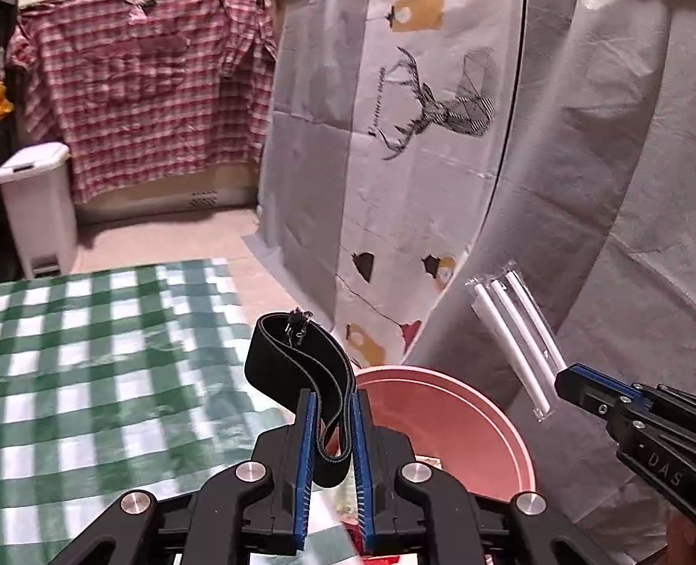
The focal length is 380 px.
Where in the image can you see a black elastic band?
[301,363]

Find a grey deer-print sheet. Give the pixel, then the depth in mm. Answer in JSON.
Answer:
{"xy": [456, 123], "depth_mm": 459}

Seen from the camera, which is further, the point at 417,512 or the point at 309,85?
the point at 309,85

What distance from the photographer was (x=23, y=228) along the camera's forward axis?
700mm

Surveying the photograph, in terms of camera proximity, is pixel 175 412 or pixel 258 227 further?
pixel 258 227

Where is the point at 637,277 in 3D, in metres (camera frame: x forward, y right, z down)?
(0.289, 0.287, -0.010)

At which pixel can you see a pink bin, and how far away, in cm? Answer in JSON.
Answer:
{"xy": [462, 427], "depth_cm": 41.3}

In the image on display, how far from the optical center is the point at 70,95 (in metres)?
0.742

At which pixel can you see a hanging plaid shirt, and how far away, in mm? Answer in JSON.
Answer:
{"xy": [140, 93], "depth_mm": 869}

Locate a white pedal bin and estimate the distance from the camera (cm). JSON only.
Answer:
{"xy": [39, 202], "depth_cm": 69.6}

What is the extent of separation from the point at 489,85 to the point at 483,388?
15.27 inches

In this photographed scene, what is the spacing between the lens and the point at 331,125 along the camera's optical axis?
27.79 inches

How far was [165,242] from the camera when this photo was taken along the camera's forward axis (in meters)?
1.072

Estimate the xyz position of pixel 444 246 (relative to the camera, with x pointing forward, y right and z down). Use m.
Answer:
(0.530, 0.139, -0.053)

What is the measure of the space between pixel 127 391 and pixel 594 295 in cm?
46.9

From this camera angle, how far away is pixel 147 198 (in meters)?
1.117

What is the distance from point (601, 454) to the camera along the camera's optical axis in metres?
0.309

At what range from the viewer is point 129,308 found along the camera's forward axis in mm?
363

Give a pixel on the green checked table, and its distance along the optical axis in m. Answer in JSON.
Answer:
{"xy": [30, 397], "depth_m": 0.236}

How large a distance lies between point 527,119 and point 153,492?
512 mm

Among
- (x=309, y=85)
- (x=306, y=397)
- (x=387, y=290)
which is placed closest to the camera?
(x=306, y=397)

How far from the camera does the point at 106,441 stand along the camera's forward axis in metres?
0.231
